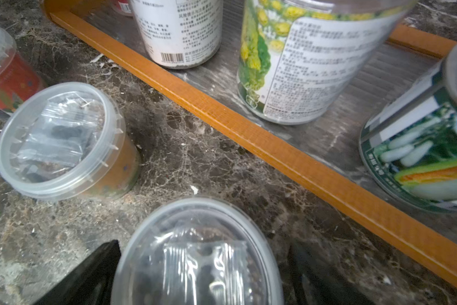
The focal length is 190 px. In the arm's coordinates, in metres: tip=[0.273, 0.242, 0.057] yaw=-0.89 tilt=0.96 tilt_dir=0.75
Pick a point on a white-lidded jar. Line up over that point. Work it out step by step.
White-lidded jar: pixel (67, 150)
Going straight down, the gripper lands at: (202, 249)
Error right in the picture: about -0.080 m
Error up in the picture: about 0.046 m
Picture right, in the arm's axes = (cos(yaw), sin(yaw)) = (cos(-0.89), sin(-0.89)) = (0.629, -0.777)
Picture up, in the arm's axes = (-sin(yaw), cos(yaw)) = (0.777, 0.629)
Move = error right * picture right + error up * picture up = -0.080 * (0.629, -0.777) + 0.046 * (0.777, 0.629) = (-0.015, 0.091) m
New position = tip + move = (0.273, 0.242) + (-0.015, 0.091) = (0.258, 0.333) m
Distance to move = sqrt((-0.015)^2 + 0.091^2) = 0.092 m
Lined up before moving (within 0.02 m)? 0.092 >= 0.02, so no
